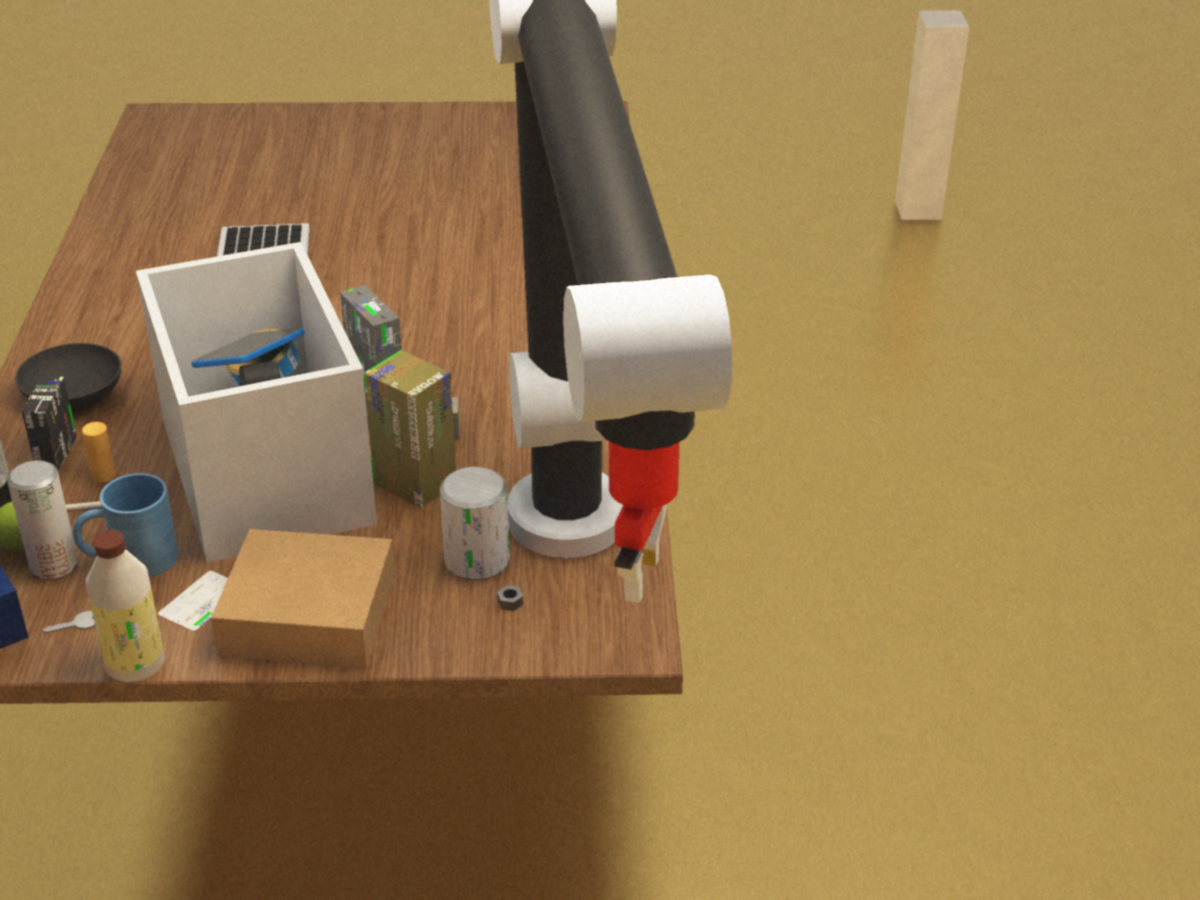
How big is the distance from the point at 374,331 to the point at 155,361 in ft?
0.876

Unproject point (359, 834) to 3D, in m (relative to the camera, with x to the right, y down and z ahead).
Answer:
(-0.347, 0.555, 2.409)

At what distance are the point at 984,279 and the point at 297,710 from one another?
188.0cm

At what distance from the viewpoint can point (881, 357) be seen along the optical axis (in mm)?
3434

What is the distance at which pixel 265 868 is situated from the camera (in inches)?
92.84

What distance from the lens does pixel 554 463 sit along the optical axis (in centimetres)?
187.1

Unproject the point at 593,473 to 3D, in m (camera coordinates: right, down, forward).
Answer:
(-0.007, 0.027, 1.896)

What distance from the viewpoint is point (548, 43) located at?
1.569m

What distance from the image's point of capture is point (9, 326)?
350.6 cm

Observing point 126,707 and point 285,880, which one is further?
point 126,707

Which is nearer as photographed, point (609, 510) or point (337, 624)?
point (337, 624)

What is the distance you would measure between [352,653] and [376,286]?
78.9 cm

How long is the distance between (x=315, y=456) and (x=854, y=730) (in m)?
1.089

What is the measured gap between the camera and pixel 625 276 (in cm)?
131.6

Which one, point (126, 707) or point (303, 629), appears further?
point (126, 707)

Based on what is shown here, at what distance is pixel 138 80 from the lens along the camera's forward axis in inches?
177.63

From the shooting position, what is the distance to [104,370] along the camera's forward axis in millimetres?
2200
